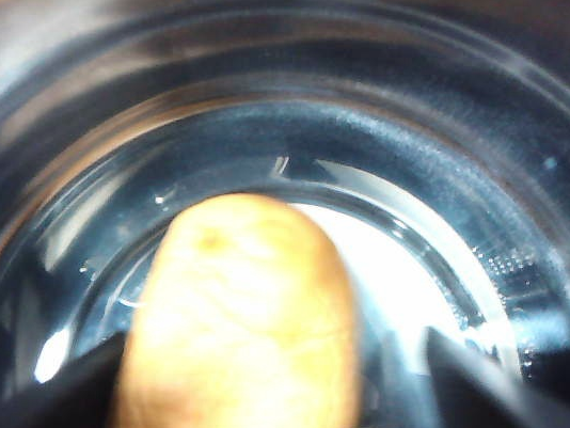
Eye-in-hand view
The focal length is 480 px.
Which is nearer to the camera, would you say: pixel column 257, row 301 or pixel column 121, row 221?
pixel column 257, row 301
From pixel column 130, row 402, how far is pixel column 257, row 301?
3.0 cm
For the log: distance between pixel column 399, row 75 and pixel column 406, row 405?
8.7 cm
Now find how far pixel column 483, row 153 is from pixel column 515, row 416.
6.5 cm
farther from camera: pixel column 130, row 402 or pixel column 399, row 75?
pixel column 399, row 75
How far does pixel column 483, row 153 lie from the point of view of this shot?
12.3 cm
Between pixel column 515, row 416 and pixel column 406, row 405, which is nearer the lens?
pixel column 515, row 416
